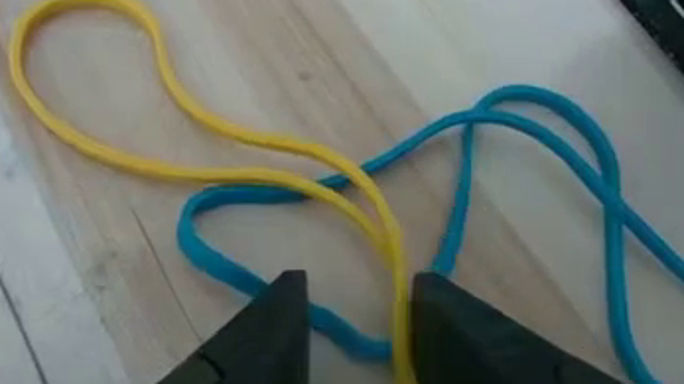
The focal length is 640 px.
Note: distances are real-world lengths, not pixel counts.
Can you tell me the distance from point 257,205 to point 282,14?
0.119 ft

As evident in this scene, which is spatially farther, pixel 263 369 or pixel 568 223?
pixel 568 223

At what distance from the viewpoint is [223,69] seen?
0.341ft

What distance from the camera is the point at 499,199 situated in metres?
0.109

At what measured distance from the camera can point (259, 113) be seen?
0.335 feet

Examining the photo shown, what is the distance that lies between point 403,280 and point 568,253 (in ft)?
0.100

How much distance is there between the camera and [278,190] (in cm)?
9.7

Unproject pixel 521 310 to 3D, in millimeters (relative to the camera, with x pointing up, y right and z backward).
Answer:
(-19, 28, -103)

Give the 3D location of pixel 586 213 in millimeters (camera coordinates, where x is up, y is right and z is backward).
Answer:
(-4, 42, -112)

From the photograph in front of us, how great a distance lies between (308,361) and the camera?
3.45 inches

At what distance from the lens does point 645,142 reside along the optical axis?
12.0 centimetres

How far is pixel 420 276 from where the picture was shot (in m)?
0.103

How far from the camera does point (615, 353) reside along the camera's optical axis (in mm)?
104

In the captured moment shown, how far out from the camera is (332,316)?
92 millimetres

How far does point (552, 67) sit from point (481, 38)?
0.015 metres

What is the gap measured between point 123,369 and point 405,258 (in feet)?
0.146

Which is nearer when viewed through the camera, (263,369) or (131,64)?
(263,369)

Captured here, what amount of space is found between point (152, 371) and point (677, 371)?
8.2cm

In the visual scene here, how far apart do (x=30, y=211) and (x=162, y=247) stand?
0.065 ft

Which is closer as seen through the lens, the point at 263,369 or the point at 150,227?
the point at 263,369

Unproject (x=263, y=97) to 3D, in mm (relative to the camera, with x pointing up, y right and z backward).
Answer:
(15, -13, -103)
